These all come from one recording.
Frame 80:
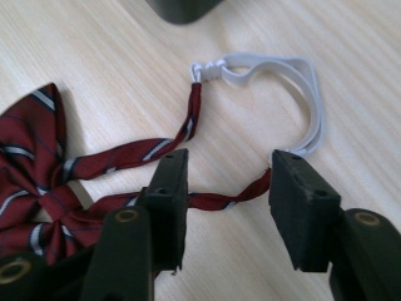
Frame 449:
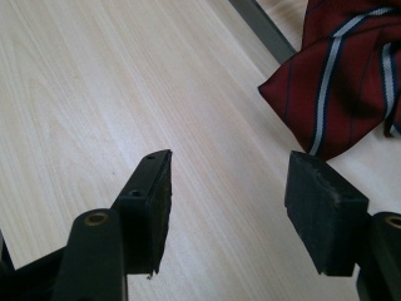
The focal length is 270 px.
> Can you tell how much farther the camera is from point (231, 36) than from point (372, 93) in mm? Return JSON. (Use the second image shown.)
{"answer_mm": 44}
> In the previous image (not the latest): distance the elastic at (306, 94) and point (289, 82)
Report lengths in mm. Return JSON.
{"answer_mm": 12}
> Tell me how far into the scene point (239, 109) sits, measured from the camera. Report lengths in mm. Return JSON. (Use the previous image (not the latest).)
{"answer_mm": 154}
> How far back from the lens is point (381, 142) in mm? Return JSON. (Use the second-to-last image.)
{"answer_mm": 147}
